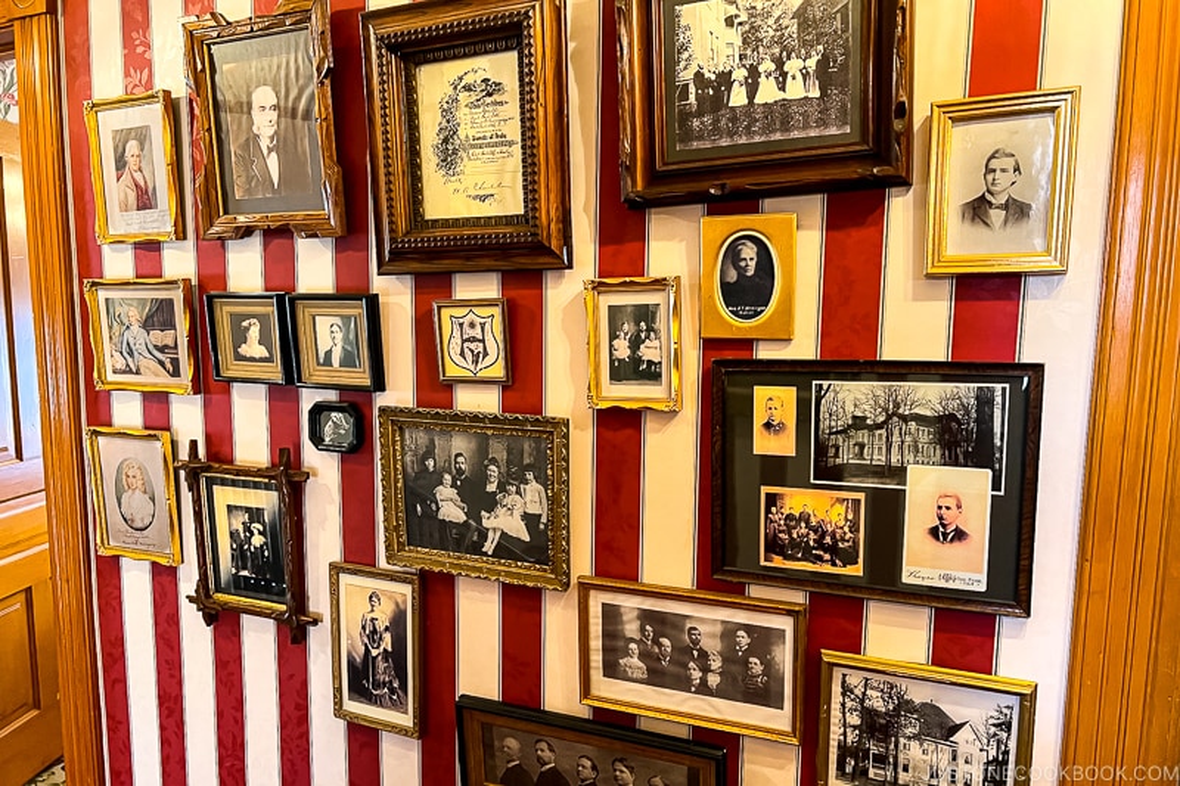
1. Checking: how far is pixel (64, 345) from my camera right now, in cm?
The range from the camera to pixel (64, 345) is 165.8 cm.
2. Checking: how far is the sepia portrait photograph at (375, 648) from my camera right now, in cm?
The range from the camera to the sepia portrait photograph at (375, 648) is 151.1 cm.
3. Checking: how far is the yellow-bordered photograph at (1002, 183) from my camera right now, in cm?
The range from the camera to the yellow-bordered photograph at (1002, 183) is 110.2 cm.
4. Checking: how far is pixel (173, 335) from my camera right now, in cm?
The range from the camera to pixel (173, 335) is 156.5 cm.
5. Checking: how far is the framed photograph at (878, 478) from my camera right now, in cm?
The range from the camera to the framed photograph at (878, 478) is 119.8 cm.
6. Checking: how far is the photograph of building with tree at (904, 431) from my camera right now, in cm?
The range from the camera to the photograph of building with tree at (904, 431) is 117.5 cm.
